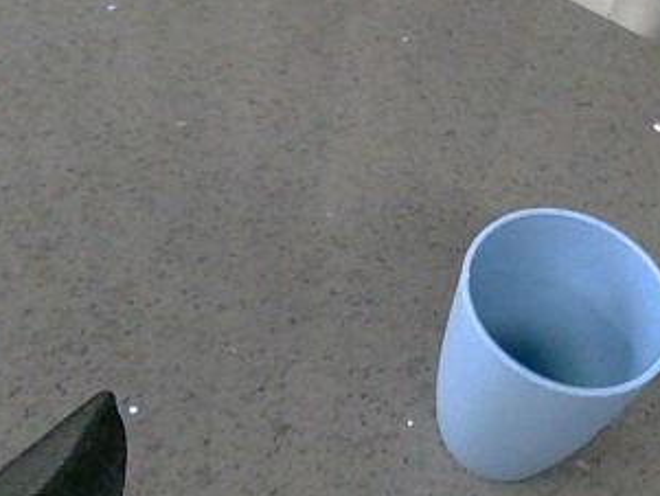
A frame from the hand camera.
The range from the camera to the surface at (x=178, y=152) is 18 inches.
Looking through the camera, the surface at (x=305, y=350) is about 15 inches away.
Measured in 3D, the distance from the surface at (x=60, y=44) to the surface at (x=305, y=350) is 9 inches.
